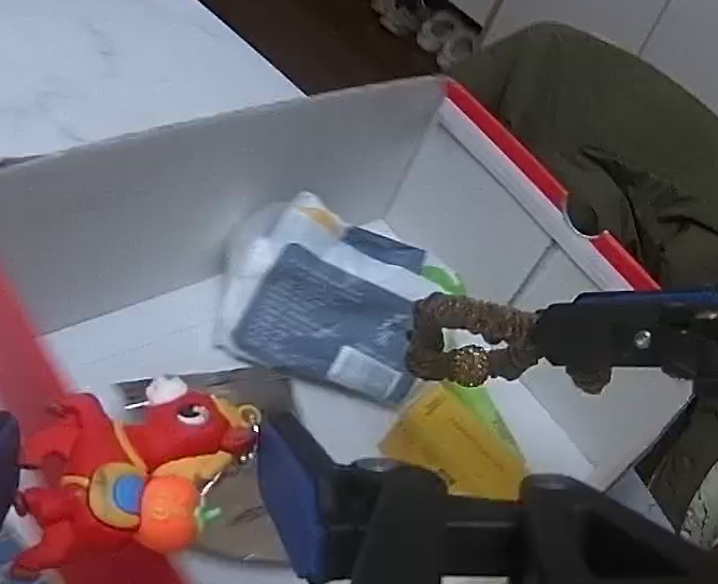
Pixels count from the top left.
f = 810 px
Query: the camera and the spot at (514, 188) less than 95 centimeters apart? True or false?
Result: true
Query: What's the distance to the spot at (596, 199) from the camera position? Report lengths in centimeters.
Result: The spot at (596, 199) sits about 79.0 centimeters away.
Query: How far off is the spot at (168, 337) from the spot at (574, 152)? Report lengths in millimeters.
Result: Around 558 millimeters.
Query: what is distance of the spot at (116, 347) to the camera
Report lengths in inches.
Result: 14.5 inches, roughly.
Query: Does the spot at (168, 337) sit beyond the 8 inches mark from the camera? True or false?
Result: true
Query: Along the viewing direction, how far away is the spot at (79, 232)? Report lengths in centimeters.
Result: The depth is 32.0 centimeters.
